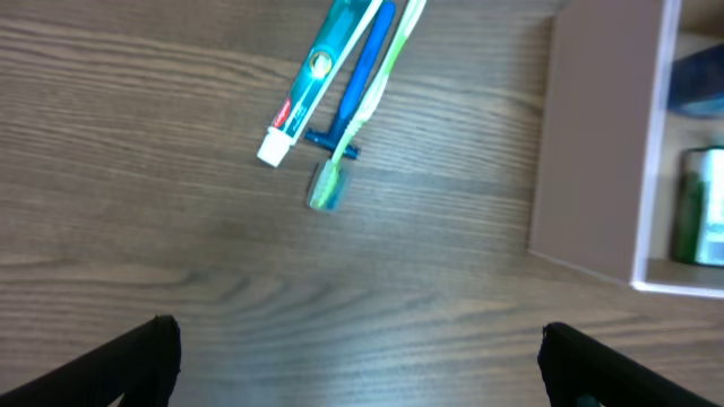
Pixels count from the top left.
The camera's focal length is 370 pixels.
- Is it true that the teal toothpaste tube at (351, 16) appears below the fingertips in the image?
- no
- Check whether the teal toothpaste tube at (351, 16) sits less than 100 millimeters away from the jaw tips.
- no
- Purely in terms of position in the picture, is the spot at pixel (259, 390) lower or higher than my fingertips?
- lower
